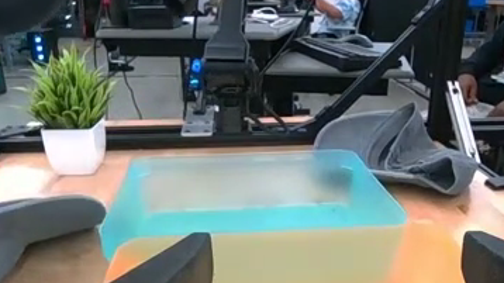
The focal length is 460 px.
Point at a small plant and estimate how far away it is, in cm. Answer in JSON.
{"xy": [71, 90], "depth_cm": 59.3}
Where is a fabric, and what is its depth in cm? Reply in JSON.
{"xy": [385, 135], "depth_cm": 69.2}
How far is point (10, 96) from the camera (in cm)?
477.6
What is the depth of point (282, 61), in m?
1.240
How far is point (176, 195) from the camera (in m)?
0.533
